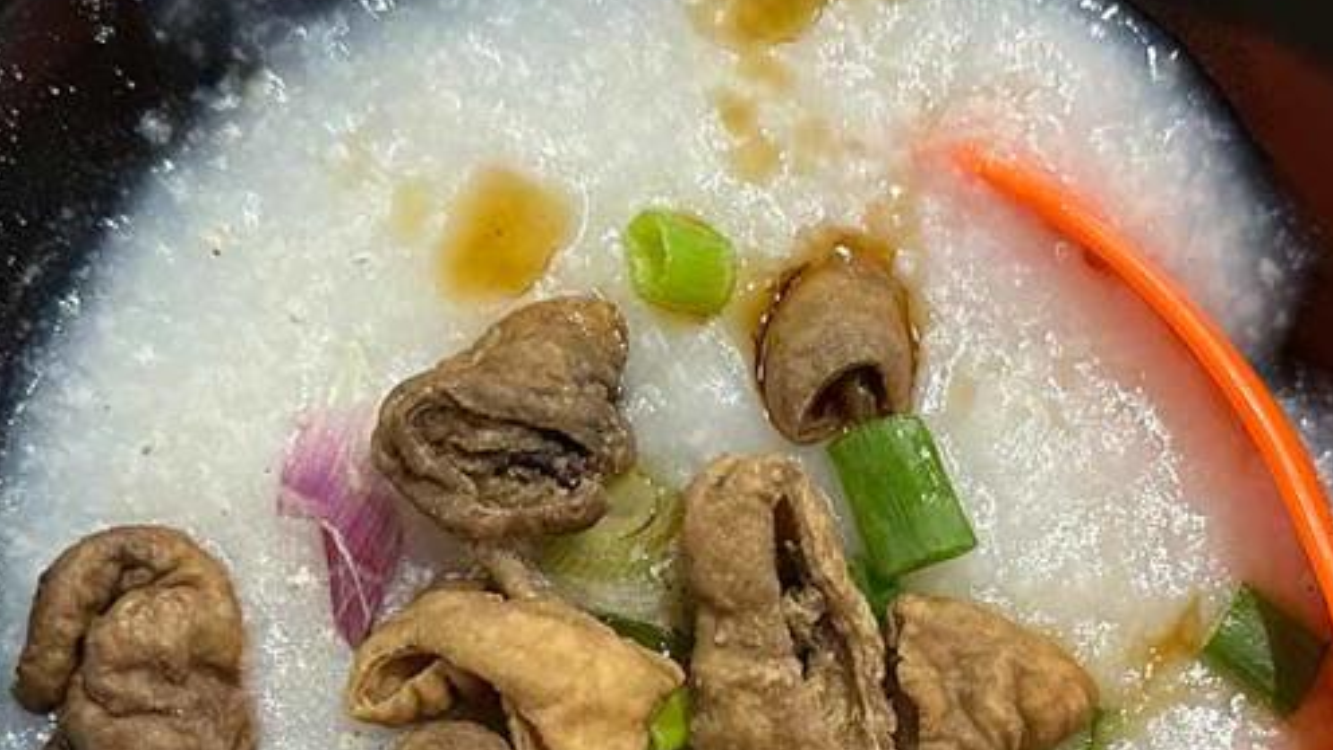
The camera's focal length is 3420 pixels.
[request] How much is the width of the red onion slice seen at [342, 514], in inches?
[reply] 0.4
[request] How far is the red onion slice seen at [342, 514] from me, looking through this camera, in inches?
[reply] 12.7
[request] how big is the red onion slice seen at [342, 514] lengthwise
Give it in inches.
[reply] 0.8
